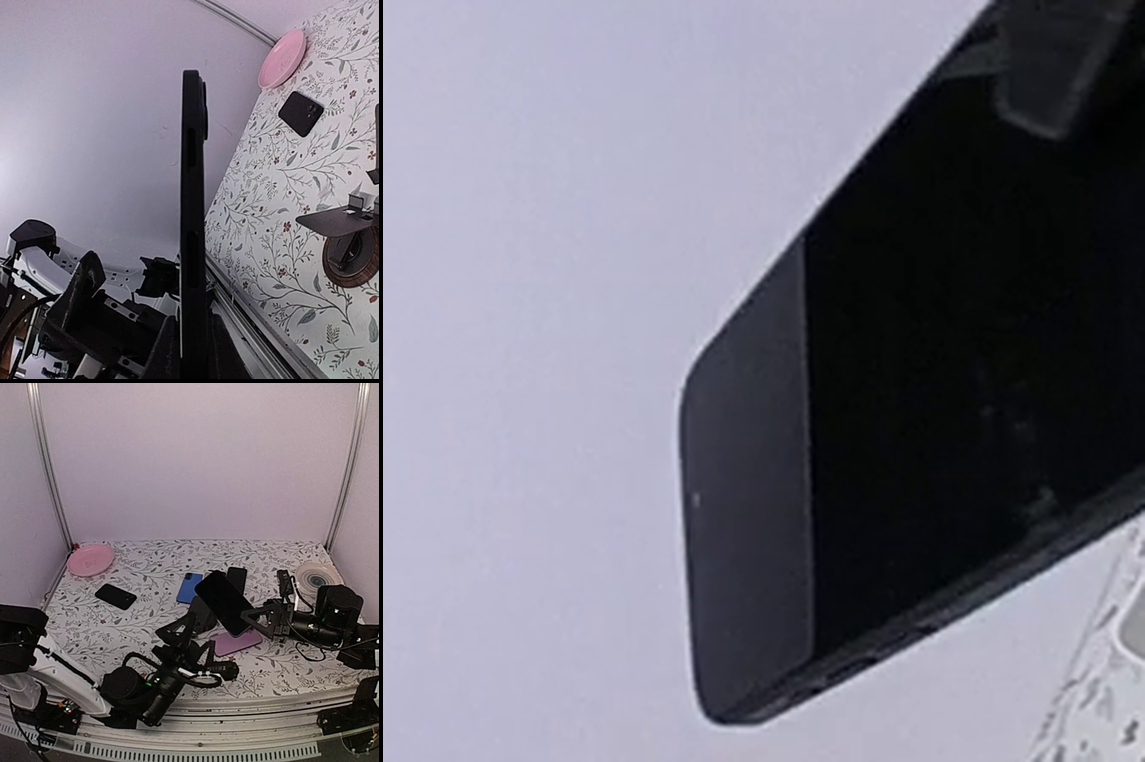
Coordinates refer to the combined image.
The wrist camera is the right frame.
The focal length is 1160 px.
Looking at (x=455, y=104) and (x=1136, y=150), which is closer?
(x=1136, y=150)

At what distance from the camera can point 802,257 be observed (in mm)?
183

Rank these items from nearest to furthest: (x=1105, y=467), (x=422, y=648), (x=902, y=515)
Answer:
(x=1105, y=467)
(x=902, y=515)
(x=422, y=648)

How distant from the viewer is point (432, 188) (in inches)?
29.98

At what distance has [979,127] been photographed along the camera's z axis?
0.14 metres

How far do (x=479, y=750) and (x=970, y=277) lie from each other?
69.5 centimetres

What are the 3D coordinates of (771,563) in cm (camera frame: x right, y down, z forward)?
(0.1, 2.9, 18.1)

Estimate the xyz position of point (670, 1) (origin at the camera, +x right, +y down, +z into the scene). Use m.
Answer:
(-0.066, -0.259, 0.764)

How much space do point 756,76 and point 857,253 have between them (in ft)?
2.04

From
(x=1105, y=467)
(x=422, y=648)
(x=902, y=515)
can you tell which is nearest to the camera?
(x=1105, y=467)

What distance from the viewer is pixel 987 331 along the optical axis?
0.14 m

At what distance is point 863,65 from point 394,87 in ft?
1.07

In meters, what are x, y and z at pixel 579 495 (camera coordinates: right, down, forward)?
(-0.121, 0.075, 0.753)

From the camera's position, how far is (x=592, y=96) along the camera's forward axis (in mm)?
762

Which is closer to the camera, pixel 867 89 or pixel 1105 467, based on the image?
pixel 1105 467

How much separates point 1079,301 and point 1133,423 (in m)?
0.02

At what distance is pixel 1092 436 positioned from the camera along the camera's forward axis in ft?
0.39

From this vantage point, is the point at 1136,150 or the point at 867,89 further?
the point at 867,89

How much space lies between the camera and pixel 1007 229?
13.7 cm

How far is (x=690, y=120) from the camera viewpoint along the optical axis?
2.496ft

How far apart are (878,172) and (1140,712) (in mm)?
523

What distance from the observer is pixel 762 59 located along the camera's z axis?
30.00 inches
